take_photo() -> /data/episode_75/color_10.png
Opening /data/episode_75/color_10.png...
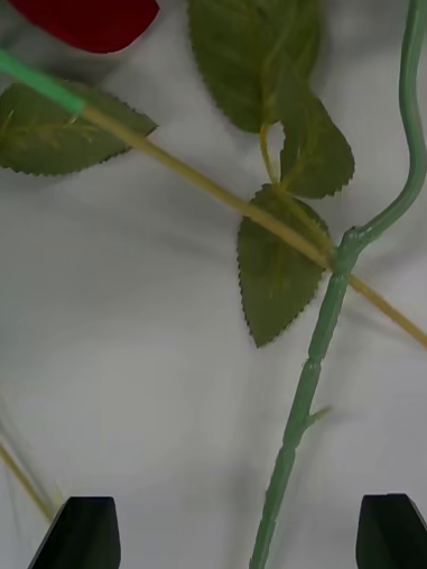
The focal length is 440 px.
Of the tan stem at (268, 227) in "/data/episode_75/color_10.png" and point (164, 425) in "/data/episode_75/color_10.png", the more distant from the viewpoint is point (164, 425) in "/data/episode_75/color_10.png".
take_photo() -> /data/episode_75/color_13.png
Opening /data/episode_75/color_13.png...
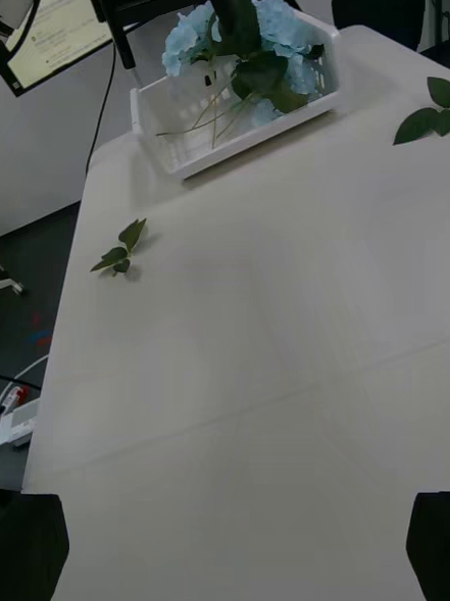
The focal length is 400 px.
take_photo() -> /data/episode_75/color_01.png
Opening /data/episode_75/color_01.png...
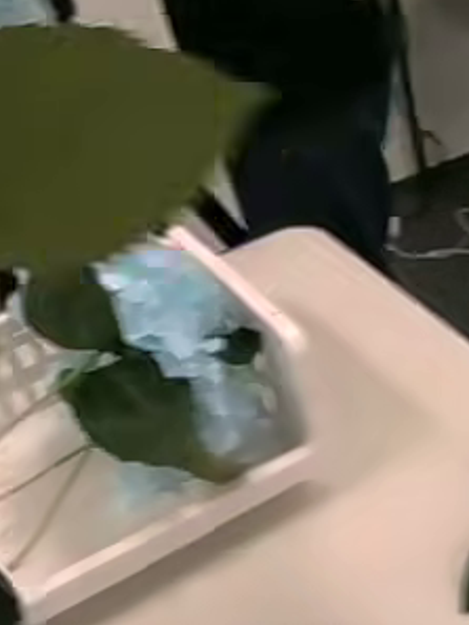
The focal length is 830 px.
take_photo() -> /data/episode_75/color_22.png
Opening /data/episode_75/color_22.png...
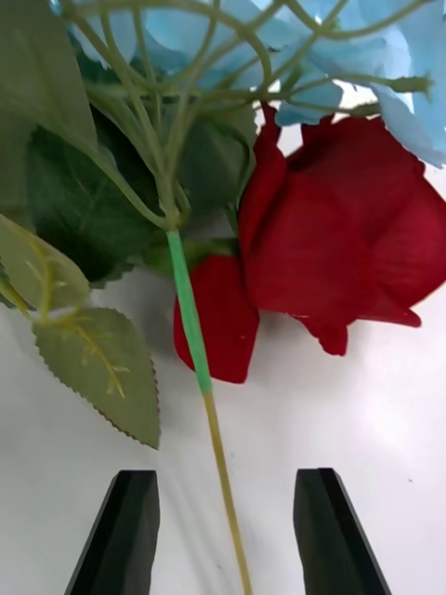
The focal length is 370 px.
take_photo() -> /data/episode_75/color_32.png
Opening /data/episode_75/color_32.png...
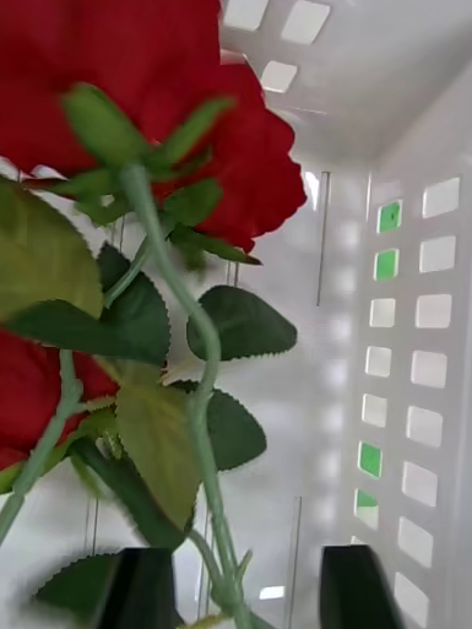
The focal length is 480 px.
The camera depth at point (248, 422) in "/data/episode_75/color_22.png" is 5.7 inches.
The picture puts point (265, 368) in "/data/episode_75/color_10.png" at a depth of 6.5 inches.
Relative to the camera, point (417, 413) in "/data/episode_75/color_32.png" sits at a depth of 8.5 inches.
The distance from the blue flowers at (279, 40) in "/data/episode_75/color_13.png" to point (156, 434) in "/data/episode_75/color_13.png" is 24.7 inches.
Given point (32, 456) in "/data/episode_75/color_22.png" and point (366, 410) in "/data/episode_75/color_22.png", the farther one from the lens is point (366, 410) in "/data/episode_75/color_22.png".
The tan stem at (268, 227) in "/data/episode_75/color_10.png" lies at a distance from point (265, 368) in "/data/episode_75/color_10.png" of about 2.1 inches.
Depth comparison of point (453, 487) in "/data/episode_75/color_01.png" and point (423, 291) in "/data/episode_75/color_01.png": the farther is point (423, 291) in "/data/episode_75/color_01.png".
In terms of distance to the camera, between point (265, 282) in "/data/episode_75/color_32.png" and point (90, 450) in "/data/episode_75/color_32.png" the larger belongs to point (265, 282) in "/data/episode_75/color_32.png".
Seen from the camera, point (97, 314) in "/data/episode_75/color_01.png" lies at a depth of 23.5 inches.
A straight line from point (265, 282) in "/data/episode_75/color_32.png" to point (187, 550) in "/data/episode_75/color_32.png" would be 5.7 inches long.
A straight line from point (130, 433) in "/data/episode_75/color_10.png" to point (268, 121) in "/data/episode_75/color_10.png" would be 5.2 inches long.
